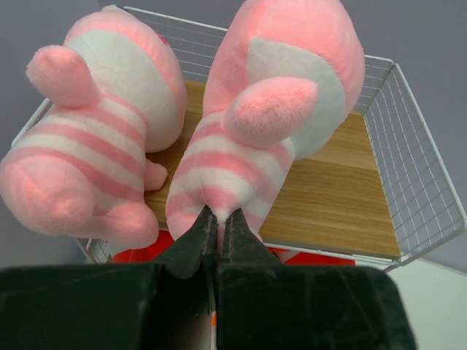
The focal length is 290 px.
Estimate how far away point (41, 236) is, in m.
0.485
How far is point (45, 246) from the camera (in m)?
0.503
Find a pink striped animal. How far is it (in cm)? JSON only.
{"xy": [284, 84], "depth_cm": 12.7}
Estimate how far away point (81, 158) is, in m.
0.157
